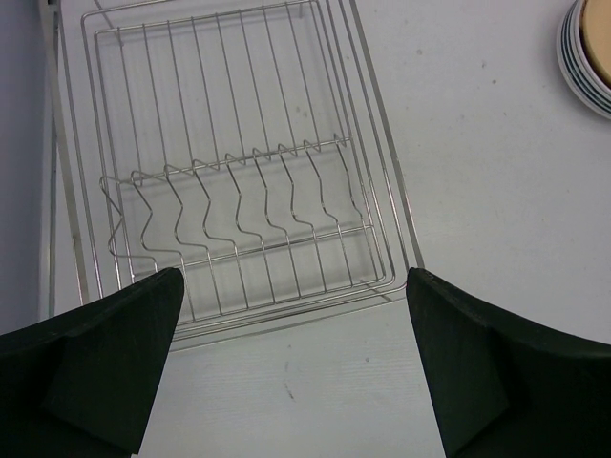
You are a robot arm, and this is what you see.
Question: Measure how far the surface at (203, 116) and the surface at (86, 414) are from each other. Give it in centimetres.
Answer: about 42.8 cm

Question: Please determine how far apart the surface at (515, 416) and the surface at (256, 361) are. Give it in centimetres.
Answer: about 38.2 cm

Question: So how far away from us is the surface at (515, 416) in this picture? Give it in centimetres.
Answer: about 7.4 cm

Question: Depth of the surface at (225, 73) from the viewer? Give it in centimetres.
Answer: about 47.3 cm

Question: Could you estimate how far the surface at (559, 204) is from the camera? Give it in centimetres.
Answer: about 47.5 cm

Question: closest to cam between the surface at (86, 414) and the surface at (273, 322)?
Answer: the surface at (86, 414)

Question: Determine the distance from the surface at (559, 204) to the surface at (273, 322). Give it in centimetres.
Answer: about 39.3 cm

